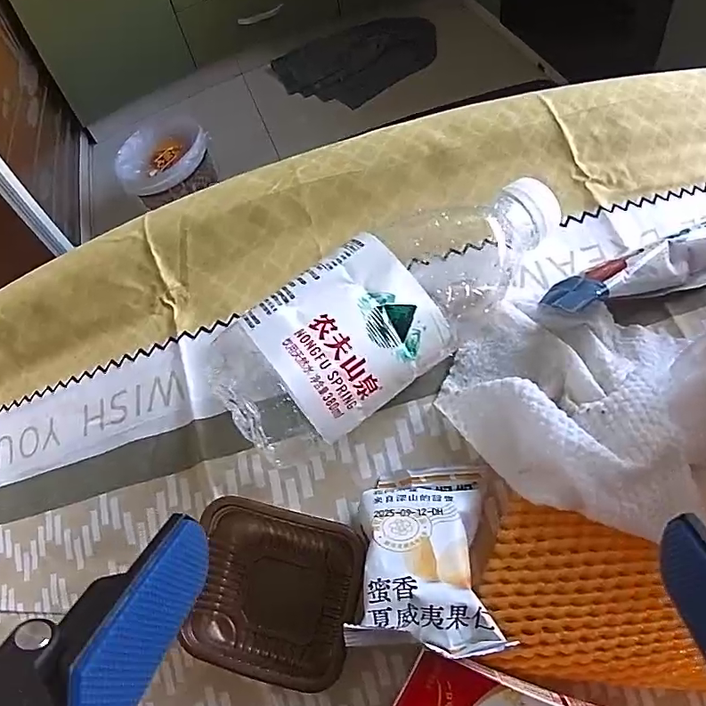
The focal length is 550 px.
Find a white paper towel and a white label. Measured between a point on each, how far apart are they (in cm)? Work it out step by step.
White paper towel: pixel (597, 458), depth ≈ 19.7 cm
White label: pixel (350, 329), depth ≈ 20.7 cm
Difference across the image ≈ 10.5 cm
Depth difference = 20.7 − 19.7 = 1.0 cm
Total distance = √(difference across the image² + depth difference²) = √(10.5² + 1.0²) = 10.5 cm
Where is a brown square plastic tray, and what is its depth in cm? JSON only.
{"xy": [276, 603], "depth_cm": 21.5}
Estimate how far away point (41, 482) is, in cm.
24.2
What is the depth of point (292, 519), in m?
0.206
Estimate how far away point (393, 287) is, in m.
0.215
